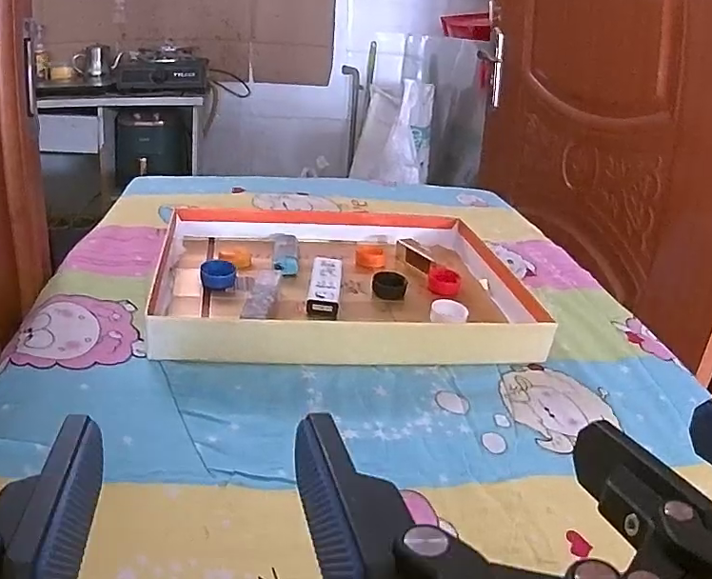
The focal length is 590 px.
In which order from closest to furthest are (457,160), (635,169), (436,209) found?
(436,209) < (635,169) < (457,160)

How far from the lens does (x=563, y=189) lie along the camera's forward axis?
1.056m

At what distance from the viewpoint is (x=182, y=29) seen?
2103 mm

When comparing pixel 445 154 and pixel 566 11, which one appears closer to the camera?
pixel 566 11

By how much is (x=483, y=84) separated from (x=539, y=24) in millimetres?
284

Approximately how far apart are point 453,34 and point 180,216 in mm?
1658

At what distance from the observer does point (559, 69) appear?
3.380 ft

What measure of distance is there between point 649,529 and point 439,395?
0.886 feet

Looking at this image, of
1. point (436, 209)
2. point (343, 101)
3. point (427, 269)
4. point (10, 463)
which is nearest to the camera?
point (10, 463)

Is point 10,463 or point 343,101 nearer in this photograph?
point 10,463

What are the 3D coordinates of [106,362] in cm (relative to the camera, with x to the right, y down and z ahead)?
(-16.0, 4.9, 35.2)

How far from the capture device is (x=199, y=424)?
31.6 cm

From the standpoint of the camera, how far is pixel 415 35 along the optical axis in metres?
2.313

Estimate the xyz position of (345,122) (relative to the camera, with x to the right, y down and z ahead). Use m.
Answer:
(-0.028, -0.684, 2.356)

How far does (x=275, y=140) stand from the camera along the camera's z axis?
7.626 ft

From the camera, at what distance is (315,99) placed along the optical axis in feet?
7.539

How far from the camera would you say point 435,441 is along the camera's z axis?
33.2cm

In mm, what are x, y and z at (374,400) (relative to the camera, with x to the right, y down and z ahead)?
(13, 69, 362)

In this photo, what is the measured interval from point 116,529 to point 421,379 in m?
0.223

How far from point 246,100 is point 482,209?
1.698m

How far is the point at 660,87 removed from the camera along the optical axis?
76.1 cm

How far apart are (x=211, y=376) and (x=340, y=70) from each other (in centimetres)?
217.2
